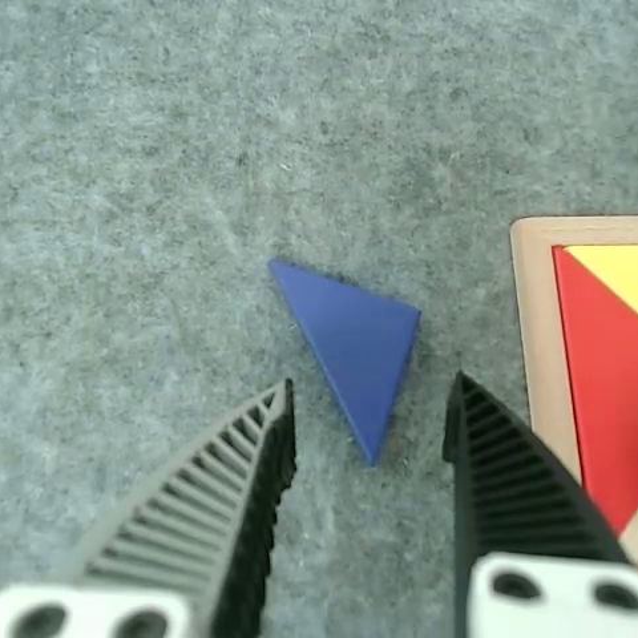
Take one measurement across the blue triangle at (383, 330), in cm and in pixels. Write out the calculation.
Physical size ≈ 3.4 cm
Endpoints: (320, 363), (420, 312)
Size in the image = √((420 - 320)² + (363 - 312)²) = 112 px
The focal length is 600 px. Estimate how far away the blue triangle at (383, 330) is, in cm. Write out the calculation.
Distance from the camera = focal length × physical size / size in the image = 600 × 3.4 / 112 = 18.2 cm
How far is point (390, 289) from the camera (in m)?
0.19
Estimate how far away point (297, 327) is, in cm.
18.3
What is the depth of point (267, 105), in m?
0.20
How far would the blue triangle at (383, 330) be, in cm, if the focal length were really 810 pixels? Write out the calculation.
Distance from the camera = focal length × physical size / size in the image = 810 × 3.4 / 112 = 24.6 cm
